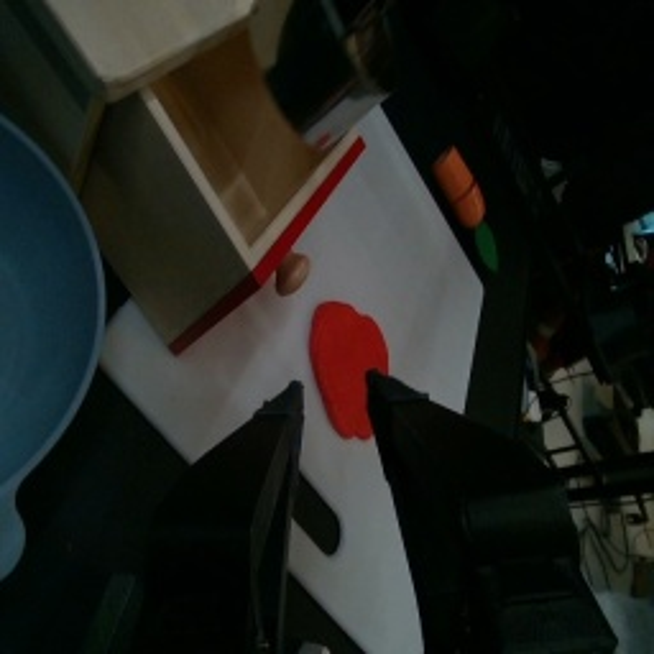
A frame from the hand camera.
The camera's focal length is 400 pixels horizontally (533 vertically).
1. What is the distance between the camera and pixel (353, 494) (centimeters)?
~30.8 cm.
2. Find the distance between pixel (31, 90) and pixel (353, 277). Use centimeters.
~25.4 cm.
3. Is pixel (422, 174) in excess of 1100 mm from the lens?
No.
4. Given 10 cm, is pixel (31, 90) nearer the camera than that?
No.
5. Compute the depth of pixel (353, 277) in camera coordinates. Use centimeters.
~37.0 cm.
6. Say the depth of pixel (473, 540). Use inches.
~2.8 in.
